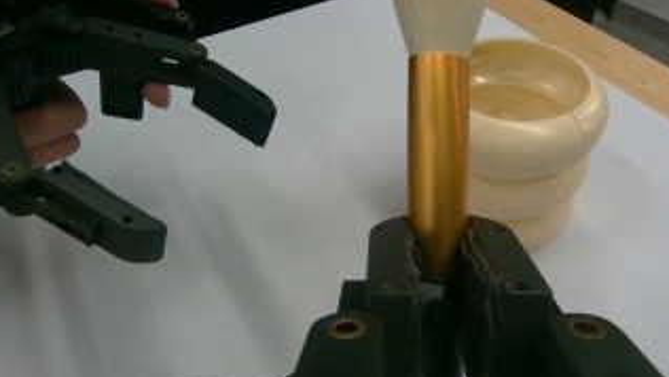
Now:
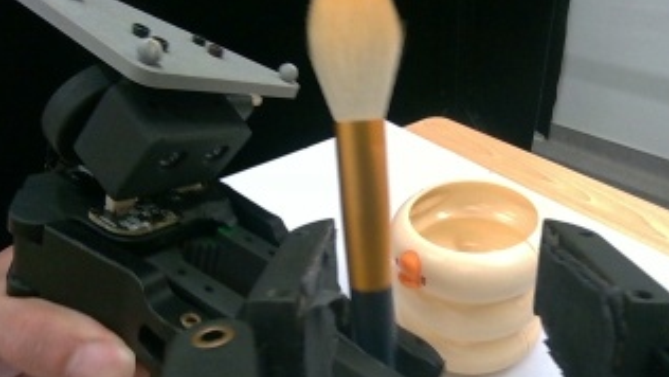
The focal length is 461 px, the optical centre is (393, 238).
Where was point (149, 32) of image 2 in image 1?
out of view
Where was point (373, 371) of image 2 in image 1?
moved
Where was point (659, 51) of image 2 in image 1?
out of view
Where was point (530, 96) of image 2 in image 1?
out of view
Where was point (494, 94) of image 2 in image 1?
out of view
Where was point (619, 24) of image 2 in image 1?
out of view
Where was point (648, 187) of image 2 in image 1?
out of view
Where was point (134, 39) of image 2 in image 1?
out of view
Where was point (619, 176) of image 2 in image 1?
out of view
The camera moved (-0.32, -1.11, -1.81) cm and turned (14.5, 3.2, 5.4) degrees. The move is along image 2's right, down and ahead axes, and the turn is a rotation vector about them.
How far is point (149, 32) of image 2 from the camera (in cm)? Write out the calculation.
In image 1: out of view, so can't triangulate
Depth by eye ≈ 12.9 cm
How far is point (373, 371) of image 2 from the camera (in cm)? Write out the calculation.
In image 1: it moved, so can't triangulate
Depth by eye ≈ 12.3 cm
